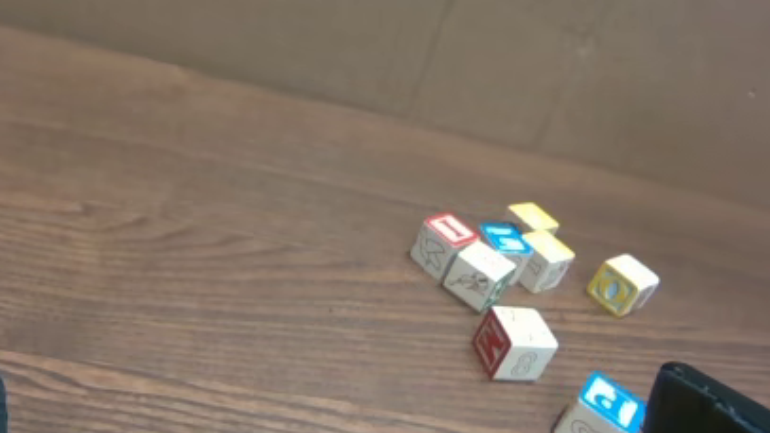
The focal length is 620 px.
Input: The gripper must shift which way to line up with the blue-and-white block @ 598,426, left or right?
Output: right
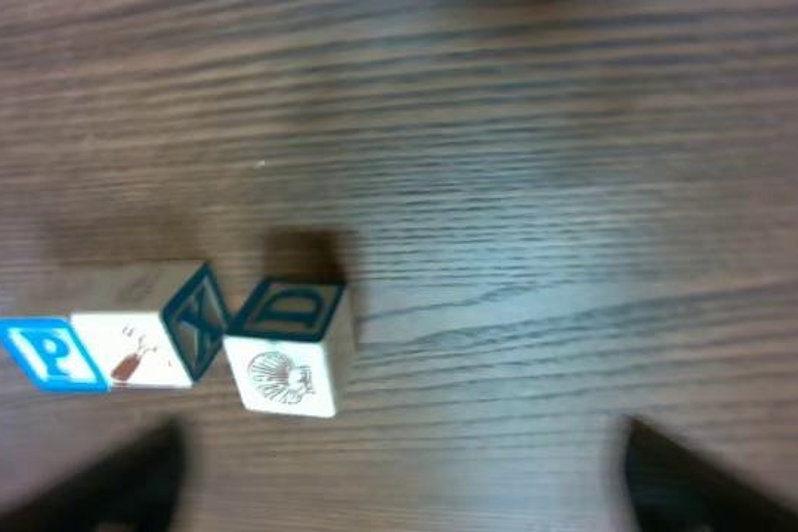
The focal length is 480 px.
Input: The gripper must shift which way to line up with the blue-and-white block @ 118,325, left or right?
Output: left
